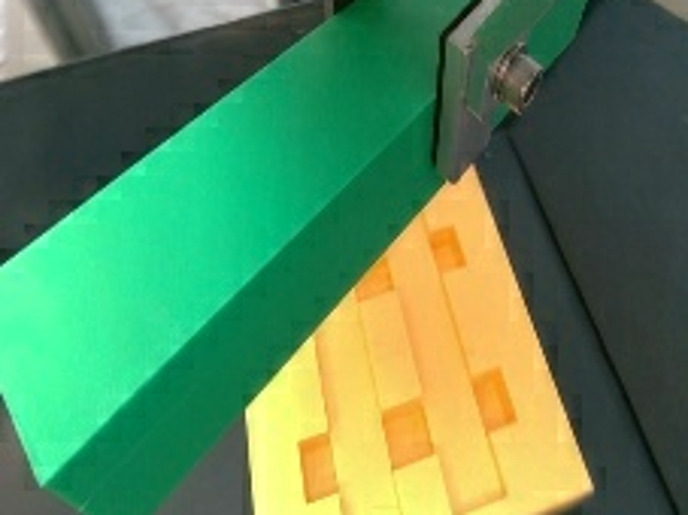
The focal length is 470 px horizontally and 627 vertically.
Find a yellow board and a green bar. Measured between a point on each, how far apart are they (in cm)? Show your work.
Yellow board: at (425, 425), depth ≈ 36.4 cm
Green bar: at (134, 331), depth ≈ 9.4 cm
Difference across the image ≈ 14.0 cm
Depth difference = 36.4 − 9.4 = 27.0 cm
Distance = √(difference across the image² + depth difference²) = √(14.0² + 27.0²) = 30.4 cm
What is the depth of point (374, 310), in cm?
38.8
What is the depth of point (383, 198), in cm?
13.1
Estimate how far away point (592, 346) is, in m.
0.42
